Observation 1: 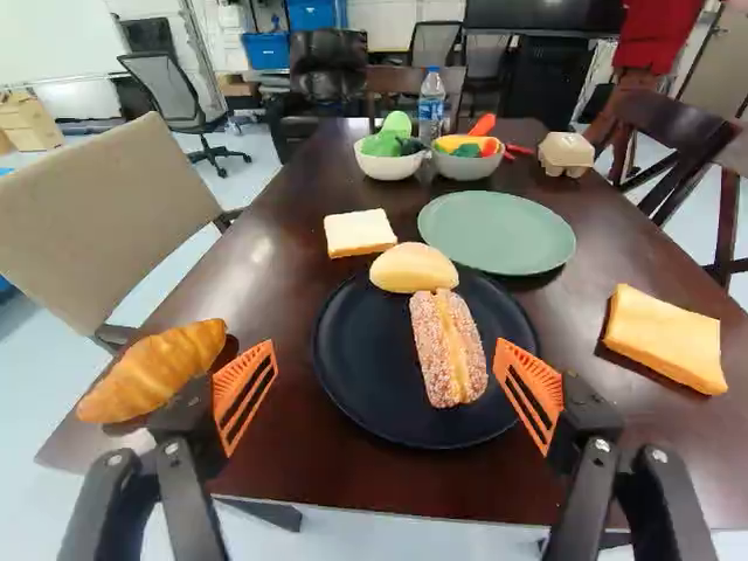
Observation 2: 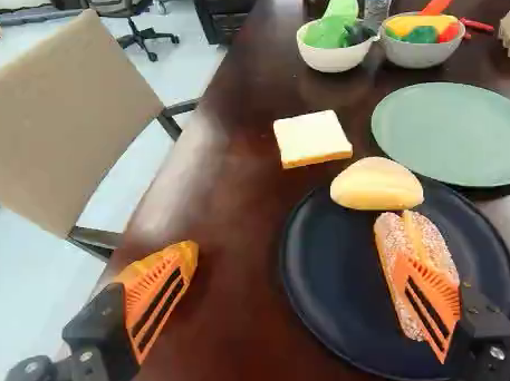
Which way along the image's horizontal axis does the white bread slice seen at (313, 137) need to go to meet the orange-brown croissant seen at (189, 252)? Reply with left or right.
Left.
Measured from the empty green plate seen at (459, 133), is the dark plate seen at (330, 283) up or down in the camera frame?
Down.
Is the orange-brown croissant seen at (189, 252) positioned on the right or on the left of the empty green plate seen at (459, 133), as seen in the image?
Left.
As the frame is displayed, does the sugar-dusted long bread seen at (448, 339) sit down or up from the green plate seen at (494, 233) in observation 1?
Down.
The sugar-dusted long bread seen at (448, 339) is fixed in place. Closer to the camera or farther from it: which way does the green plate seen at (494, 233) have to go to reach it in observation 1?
Closer.
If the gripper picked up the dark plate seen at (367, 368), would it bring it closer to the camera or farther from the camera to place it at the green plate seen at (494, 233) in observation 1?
Farther.
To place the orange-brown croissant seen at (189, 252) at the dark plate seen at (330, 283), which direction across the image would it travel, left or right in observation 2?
Right.
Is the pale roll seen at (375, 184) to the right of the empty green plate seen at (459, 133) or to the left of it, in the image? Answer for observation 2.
Left.
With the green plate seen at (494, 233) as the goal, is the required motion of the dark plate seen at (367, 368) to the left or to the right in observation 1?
Right.
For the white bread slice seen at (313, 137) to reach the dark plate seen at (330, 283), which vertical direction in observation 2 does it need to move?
Down.
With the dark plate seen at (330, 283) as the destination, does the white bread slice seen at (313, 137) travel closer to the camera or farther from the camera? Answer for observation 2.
Closer.
